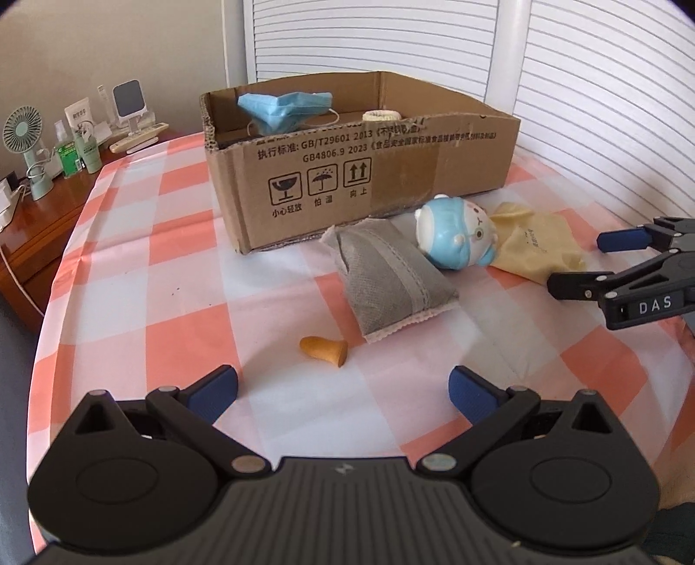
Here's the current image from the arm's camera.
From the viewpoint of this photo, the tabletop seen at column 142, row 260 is 209 mm away.
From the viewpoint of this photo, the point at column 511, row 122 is 220 mm away.
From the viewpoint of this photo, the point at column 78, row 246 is 218 mm away.
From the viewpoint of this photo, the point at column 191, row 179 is 293 mm away.
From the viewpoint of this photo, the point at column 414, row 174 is 222 mm away.
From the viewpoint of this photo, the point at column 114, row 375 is 146 mm away.
